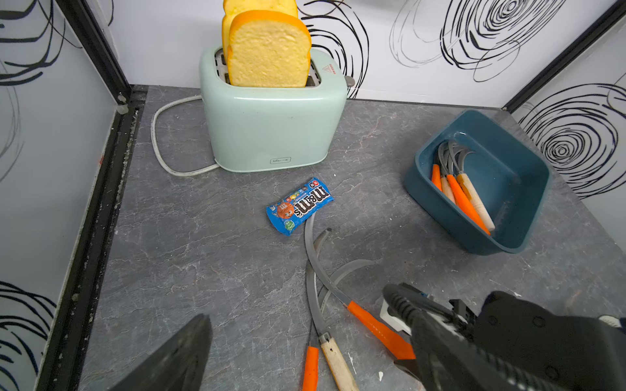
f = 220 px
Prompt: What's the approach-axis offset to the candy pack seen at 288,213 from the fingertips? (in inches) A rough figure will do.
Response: 11

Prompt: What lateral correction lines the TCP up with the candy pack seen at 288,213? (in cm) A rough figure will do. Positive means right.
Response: -4

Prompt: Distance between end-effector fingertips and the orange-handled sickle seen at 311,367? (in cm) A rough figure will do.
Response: 25

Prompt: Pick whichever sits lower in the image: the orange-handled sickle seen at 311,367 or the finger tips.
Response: the orange-handled sickle seen at 311,367

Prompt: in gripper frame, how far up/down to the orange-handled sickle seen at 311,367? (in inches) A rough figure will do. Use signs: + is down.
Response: 9

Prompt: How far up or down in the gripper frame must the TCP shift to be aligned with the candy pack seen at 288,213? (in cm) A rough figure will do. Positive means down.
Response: 11

